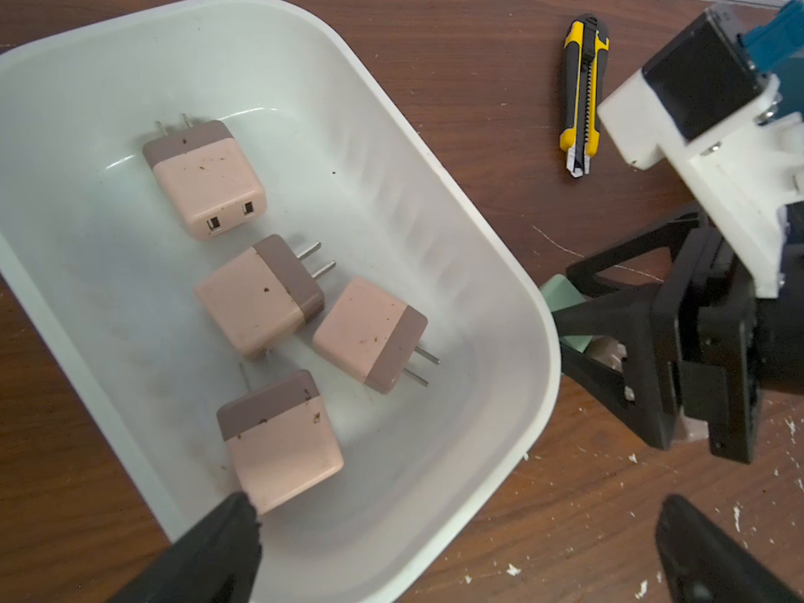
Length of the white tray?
9.7 inches.
